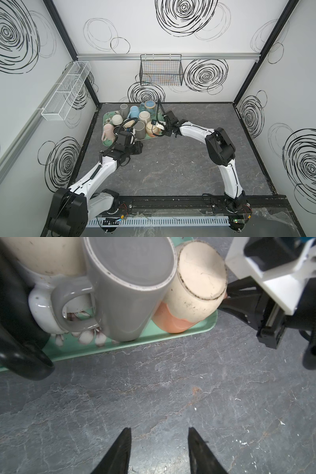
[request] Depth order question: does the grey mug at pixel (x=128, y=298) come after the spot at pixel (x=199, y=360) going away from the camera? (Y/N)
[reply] N
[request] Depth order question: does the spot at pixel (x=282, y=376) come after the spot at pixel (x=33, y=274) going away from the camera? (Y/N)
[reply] Y
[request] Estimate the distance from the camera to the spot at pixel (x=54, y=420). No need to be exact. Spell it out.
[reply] Sixteen centimetres
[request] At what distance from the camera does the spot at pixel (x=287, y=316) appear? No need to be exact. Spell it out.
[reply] Fifteen centimetres
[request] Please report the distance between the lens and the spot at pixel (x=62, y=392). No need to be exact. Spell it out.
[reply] Seventeen centimetres
